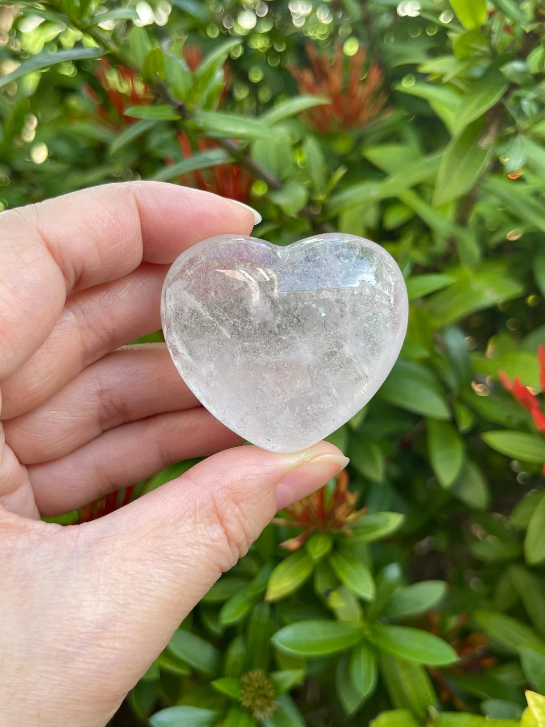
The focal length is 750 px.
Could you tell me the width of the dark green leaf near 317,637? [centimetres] Approximately 1.6 cm
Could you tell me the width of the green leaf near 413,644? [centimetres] Approximately 1.5 cm
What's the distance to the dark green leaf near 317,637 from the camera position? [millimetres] Approximately 344 mm
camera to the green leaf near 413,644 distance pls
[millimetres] Approximately 346 mm
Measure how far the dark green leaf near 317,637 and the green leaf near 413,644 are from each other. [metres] Approximately 0.045 m
